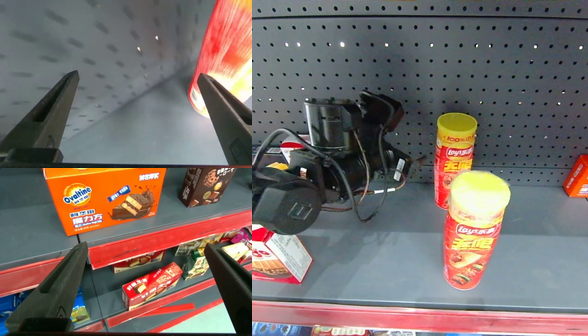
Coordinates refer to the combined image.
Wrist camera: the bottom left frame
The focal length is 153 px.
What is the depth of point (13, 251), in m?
0.227
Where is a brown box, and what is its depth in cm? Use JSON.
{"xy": [207, 185], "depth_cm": 30.1}
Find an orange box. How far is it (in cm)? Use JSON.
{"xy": [104, 198], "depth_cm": 23.2}
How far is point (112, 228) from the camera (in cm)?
27.1
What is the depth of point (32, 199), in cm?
31.1
